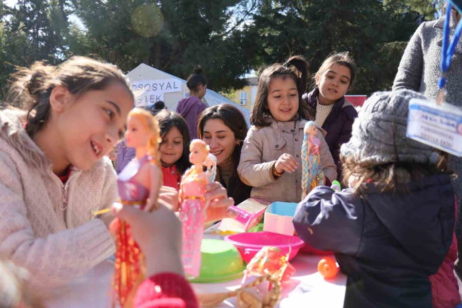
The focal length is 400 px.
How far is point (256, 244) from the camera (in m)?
1.65
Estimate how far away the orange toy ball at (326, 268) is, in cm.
146.0
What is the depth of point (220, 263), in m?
1.37
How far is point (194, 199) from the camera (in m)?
1.10
